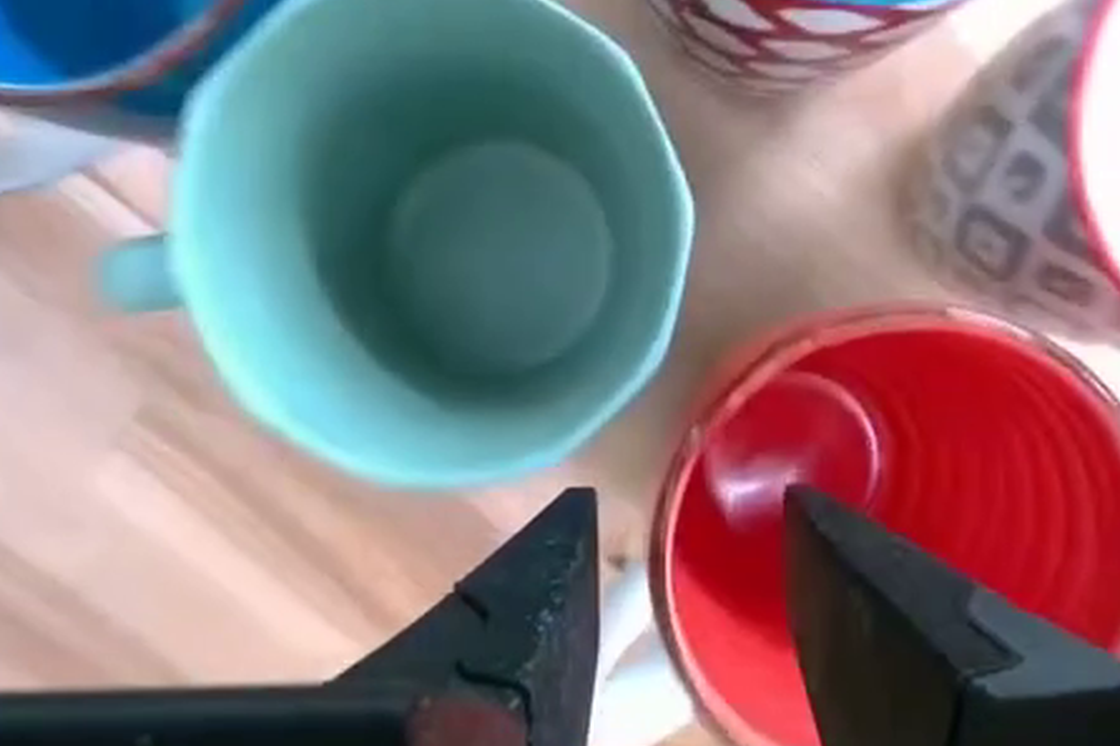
**Question:** From this photo, how wide is the teal mug in centimeters? Roughly is fine.
**Answer:** 9 centimeters

**Question:** I want to know how far the white handle at [641, 697] is from the camera. Give it in centimeters. Roughly is fine.
**Answer:** 29 centimeters

**Question:** Along the viewing direction, how far away is the teal mug in centimeters? Roughly is fine.
**Answer:** 23 centimeters

